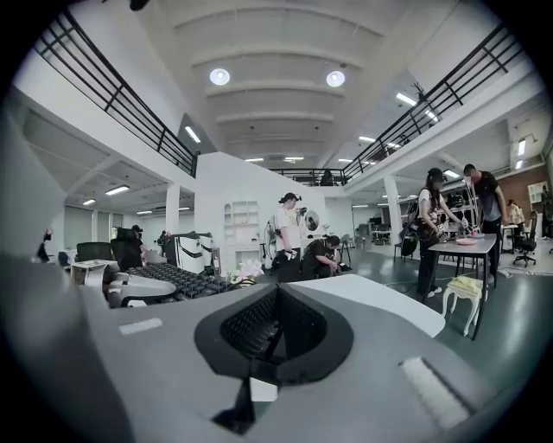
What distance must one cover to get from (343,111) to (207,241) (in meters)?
6.671

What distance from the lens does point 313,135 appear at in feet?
18.075

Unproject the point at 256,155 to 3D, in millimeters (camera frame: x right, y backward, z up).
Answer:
(-1290, -6812, 3584)

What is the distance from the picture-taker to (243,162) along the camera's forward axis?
349.3 centimetres

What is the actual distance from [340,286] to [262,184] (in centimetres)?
325.6

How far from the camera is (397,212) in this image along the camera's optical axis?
8.739 ft

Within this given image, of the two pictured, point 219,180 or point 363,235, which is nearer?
point 219,180

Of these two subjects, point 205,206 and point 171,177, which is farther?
point 205,206

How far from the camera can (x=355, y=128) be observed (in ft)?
13.295

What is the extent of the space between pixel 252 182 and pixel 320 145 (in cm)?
488.9

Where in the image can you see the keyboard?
(172, 279)

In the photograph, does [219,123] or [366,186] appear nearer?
[366,186]

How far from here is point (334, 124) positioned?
4.791 metres

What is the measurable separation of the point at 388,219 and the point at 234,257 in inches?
238.82

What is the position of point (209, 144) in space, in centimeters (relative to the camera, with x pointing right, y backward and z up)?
(-286.0, -455.8, 305.5)

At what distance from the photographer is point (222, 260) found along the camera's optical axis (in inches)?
108.60

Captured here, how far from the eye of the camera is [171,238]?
201.9 centimetres

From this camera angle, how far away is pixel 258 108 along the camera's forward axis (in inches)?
164.29
